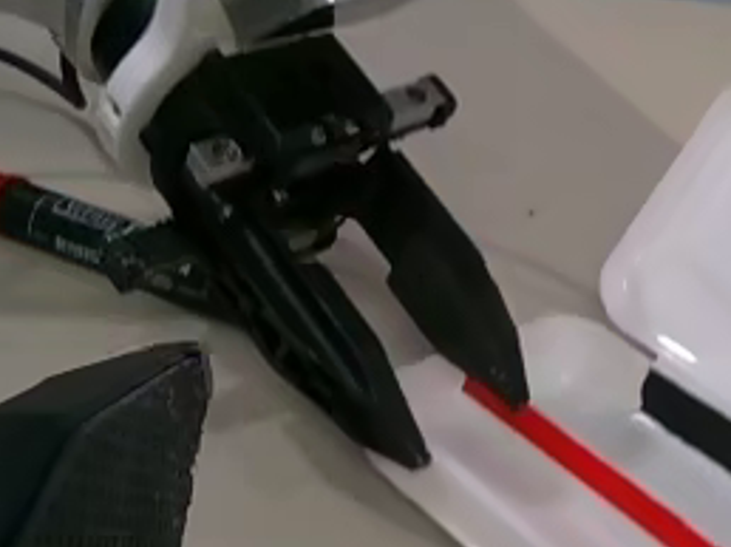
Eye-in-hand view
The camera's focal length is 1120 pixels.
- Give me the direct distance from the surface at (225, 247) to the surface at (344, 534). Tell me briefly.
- It's about 0.08 m.
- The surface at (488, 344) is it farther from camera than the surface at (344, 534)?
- yep
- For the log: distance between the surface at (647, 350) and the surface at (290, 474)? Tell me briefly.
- They're about 0.12 m apart.
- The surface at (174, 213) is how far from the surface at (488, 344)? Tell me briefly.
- 0.10 m or so.
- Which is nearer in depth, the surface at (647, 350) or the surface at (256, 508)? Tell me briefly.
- Closer: the surface at (256, 508)
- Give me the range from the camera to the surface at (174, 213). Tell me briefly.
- Close to 0.32 m.
